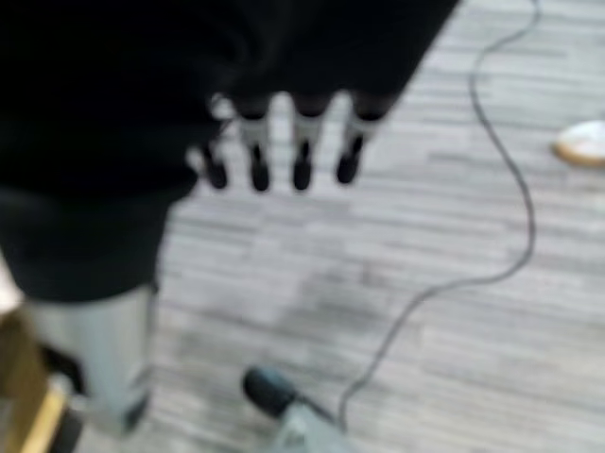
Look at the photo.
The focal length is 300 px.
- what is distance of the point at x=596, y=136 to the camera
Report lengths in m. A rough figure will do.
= 0.66
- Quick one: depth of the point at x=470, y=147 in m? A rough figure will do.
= 0.76
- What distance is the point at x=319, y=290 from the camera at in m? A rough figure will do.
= 0.66
